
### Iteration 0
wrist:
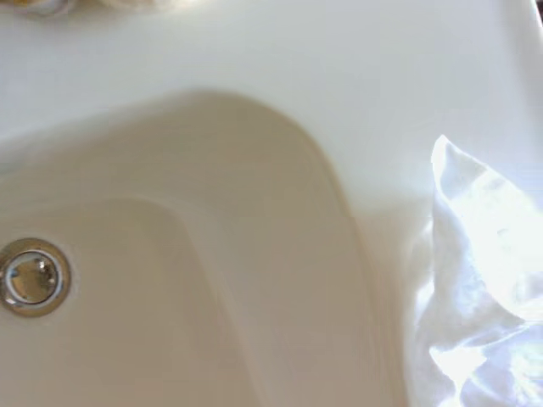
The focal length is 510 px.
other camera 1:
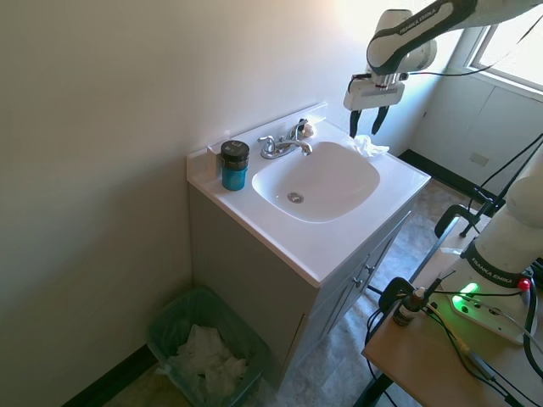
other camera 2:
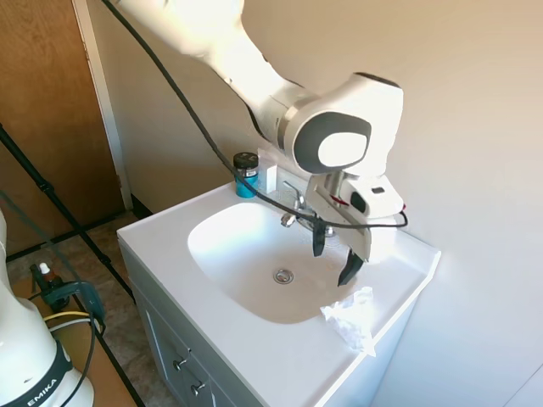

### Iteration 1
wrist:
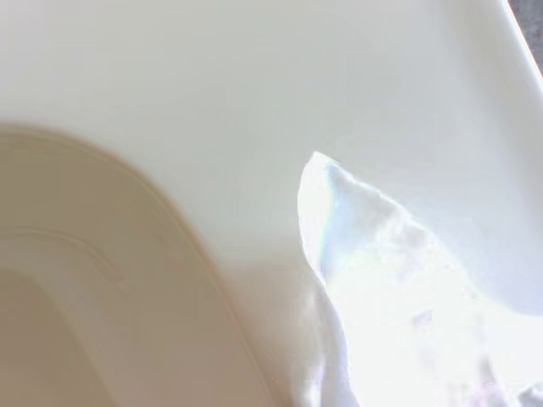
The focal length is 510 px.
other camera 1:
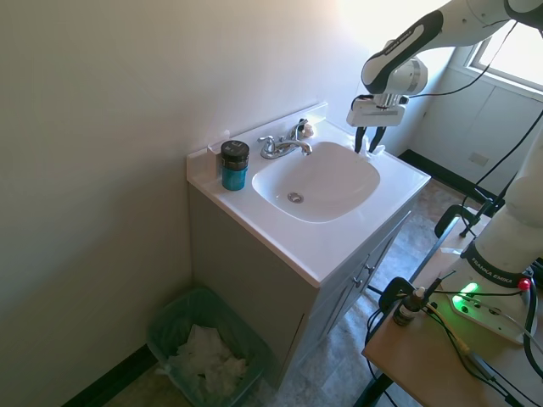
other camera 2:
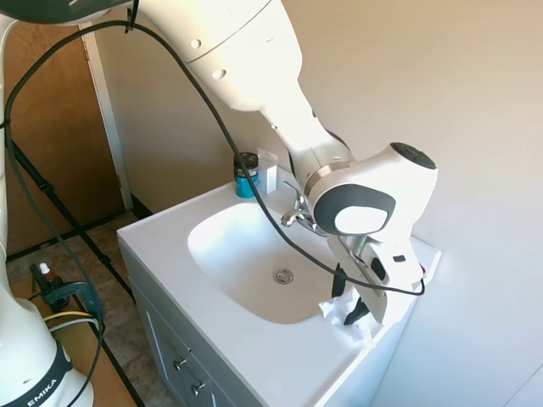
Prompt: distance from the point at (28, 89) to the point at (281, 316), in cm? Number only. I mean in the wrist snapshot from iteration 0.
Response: 17.9

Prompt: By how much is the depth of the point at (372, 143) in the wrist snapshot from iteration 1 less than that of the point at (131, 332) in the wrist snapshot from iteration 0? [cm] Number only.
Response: 8.9

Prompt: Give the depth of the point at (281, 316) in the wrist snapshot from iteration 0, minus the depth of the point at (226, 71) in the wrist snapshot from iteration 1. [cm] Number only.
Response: 11.2

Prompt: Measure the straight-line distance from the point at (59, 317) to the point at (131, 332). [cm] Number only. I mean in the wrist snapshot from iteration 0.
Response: 3.8

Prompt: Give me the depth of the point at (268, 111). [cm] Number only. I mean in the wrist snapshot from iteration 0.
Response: 28.0

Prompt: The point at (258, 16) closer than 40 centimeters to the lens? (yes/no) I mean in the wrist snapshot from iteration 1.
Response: yes

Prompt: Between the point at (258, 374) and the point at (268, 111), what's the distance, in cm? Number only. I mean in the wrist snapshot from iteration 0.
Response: 14.6

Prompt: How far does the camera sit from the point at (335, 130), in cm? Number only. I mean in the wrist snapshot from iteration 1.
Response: 18.0

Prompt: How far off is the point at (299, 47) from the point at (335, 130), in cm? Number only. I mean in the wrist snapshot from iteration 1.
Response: 3.2

